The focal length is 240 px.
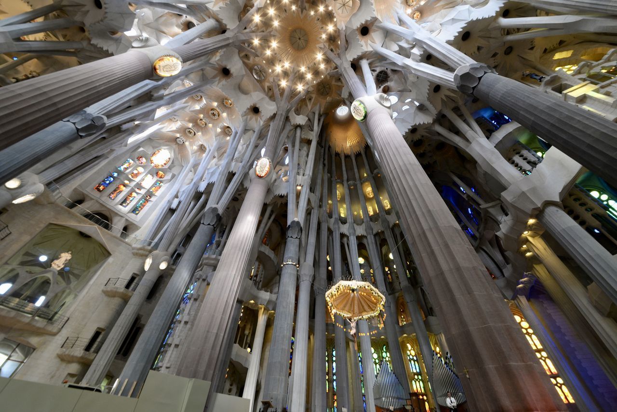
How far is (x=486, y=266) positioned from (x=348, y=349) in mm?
8604

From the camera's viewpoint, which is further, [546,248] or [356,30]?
[356,30]

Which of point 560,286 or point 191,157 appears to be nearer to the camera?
point 560,286

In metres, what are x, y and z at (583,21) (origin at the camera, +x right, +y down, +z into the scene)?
(7.34, -4.93, 6.46)

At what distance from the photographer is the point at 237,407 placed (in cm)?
413

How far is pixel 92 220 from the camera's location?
14.7 m

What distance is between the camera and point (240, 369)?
13.2 meters

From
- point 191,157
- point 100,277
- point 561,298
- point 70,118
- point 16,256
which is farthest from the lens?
point 191,157

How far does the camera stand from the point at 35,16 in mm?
7098

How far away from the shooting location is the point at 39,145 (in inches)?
241

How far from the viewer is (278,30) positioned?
12812 mm

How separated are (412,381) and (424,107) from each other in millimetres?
13919

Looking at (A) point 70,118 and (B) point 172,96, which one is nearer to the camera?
(A) point 70,118

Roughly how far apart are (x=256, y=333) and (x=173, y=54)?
1256 centimetres

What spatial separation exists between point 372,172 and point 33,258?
21113 mm

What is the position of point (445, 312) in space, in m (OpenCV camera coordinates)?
(2.14, 1.67, 3.78)

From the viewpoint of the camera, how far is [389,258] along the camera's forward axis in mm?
16875

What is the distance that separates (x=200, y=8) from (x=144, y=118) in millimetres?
5374

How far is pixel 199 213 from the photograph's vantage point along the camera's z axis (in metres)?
13.9

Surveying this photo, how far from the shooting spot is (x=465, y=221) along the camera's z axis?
14023 millimetres

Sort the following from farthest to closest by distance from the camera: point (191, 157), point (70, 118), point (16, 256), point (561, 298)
point (191, 157)
point (16, 256)
point (561, 298)
point (70, 118)

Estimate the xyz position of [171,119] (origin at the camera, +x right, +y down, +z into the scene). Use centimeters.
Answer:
(-988, -622, 1748)

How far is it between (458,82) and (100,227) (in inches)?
708
